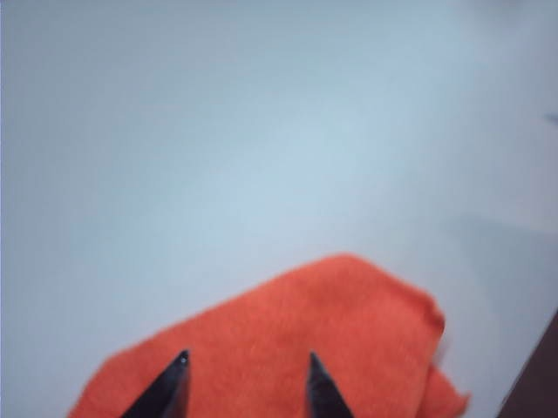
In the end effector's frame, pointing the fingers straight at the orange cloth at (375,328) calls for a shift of 54 mm to the right and 72 mm down.
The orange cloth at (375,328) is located 122 mm from the end effector's fingertips.
